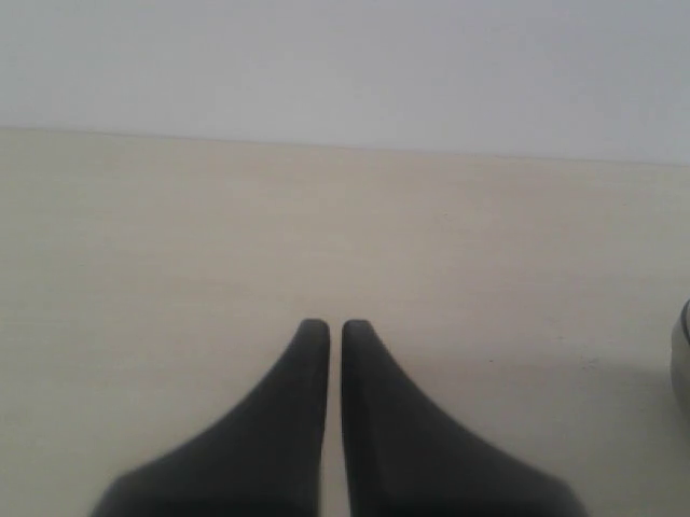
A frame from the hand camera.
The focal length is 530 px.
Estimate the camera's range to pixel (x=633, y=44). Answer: around 60.8 centimetres
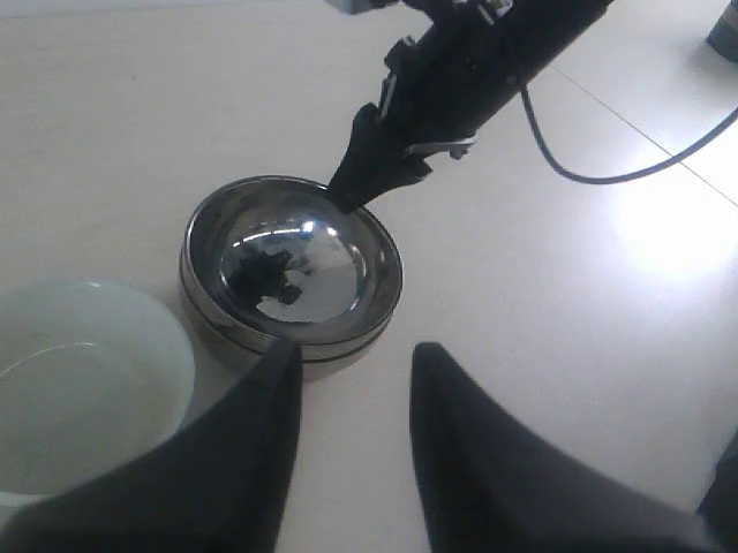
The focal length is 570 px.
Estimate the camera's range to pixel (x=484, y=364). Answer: around 44.3 centimetres
